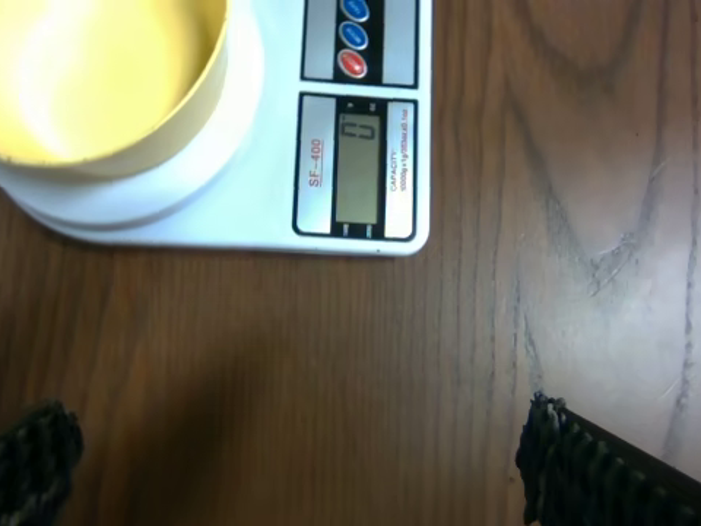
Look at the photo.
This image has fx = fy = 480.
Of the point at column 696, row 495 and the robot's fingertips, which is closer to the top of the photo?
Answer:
the robot's fingertips
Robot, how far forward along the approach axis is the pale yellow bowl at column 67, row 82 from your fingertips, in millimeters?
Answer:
150
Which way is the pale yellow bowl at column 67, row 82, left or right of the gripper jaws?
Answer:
left
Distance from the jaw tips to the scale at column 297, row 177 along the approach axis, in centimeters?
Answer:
14.2
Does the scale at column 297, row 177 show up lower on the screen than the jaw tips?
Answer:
no
